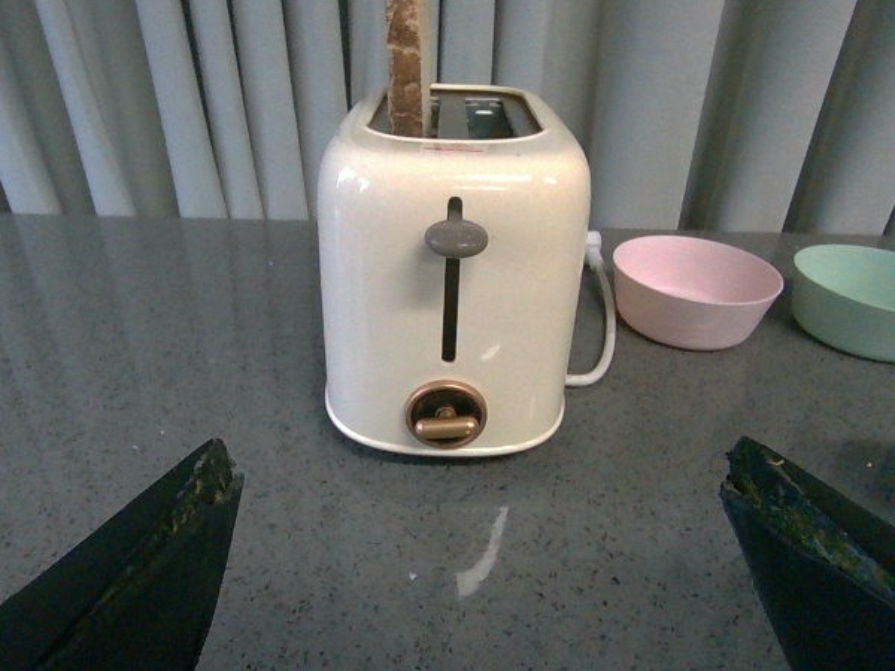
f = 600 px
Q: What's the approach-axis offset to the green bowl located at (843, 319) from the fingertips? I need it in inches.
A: 11.0 inches
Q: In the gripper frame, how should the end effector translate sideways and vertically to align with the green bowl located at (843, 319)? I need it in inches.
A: right by 11.4 inches, then down by 5.3 inches
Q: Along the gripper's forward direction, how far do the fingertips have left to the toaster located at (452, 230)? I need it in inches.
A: 5.3 inches
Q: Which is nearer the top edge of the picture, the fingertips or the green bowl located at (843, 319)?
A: the green bowl located at (843, 319)
